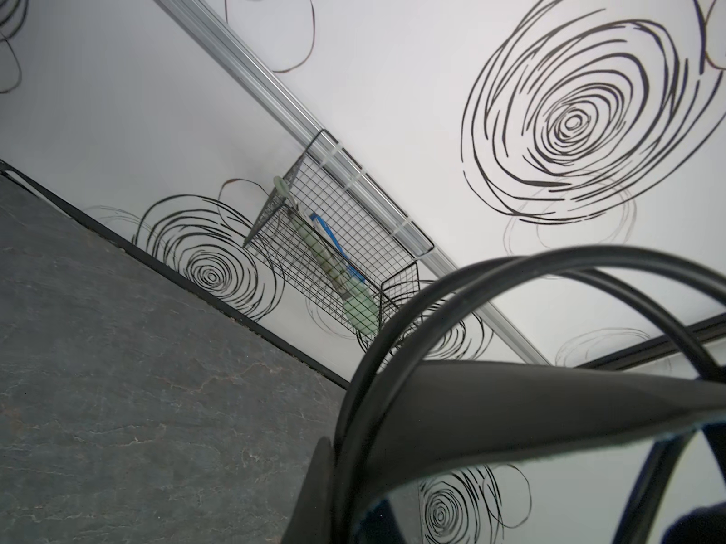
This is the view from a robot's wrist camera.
- Depth reading at the point at (62, 214) (cm)? A rough figure will do. Number only.
= 51
- The point at (537, 345) is it farther from camera than the point at (84, 264)? Answer yes or no.
= Yes.
- From the point at (62, 214), how far is the point at (537, 345) (cm)? A rough figure will do. Number only.
= 99
- Checking: how far is the point at (368, 358) from my camera right now (cm)? A rough figure will do. Number only.
= 9
- Tell me the distance between the camera and the point at (335, 110). (Unit: cm) A rough figure will do. Number only.
= 45
- Which of the point at (67, 111) and the point at (373, 26) is at the front, depth-wise?
= point at (373, 26)
